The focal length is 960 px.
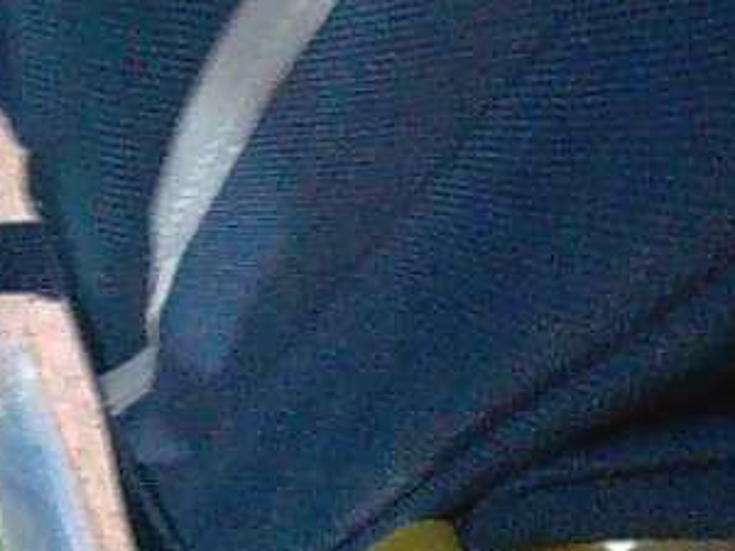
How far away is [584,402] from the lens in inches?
3.59

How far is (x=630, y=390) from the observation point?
0.088 metres

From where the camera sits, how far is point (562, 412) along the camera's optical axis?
0.093 metres

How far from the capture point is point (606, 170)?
0.302 ft

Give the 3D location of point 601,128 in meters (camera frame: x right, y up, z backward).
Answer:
(0.023, 0.015, -0.093)

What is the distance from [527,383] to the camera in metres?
0.097

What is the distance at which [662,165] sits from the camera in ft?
0.283

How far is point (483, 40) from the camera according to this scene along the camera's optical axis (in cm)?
10.5

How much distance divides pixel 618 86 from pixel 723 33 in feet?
0.041

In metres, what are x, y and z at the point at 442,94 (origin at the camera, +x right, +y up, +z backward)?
(0.009, 0.021, -0.112)

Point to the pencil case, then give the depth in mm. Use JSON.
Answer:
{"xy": [57, 532], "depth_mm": 402}

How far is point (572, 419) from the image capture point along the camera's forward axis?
0.092m
